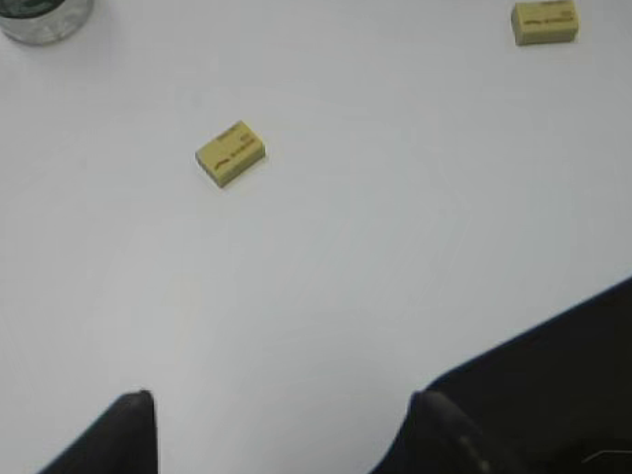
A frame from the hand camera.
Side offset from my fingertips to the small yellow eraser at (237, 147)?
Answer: Left: 0.7 in.
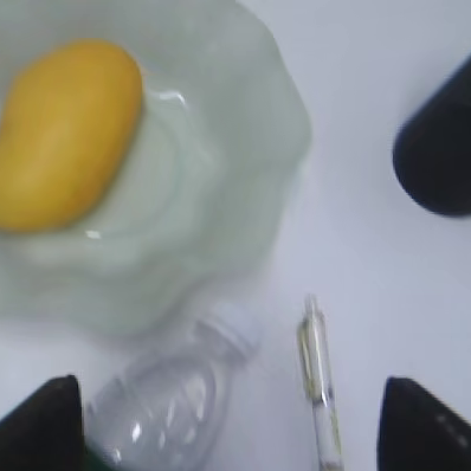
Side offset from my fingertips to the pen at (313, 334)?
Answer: Right: 1.9 in.
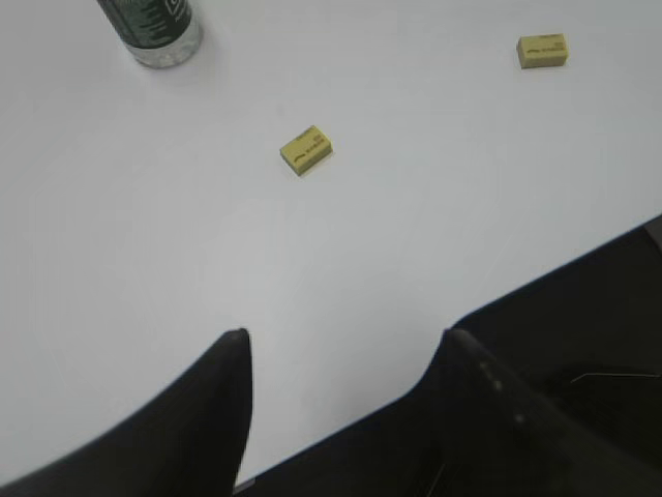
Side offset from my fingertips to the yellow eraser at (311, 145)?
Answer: Left: 0.7 in.
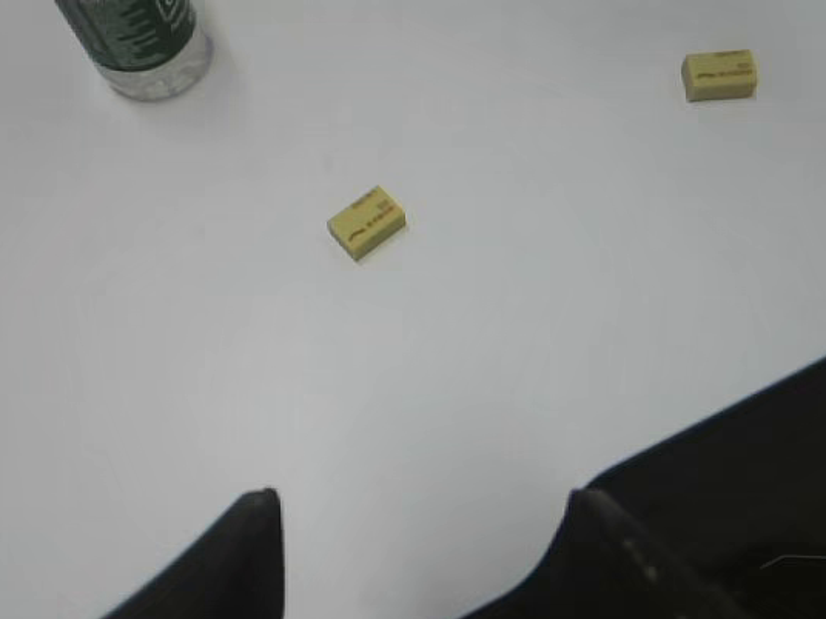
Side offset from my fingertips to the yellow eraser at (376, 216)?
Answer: Left: 0.7 in.
